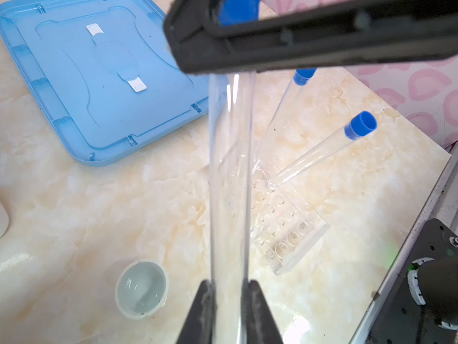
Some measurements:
Direction to move the gripper sideways, away from the small white dish near (142, 284): right.
toward the small white dish near (142, 284), the camera-relative depth direction for the lid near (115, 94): closer
Decreasing the gripper's distance from the lid requires a lateral move to the left.
The vertical direction in the picture that takes the lid to the small white dish near (142, 284) is down.
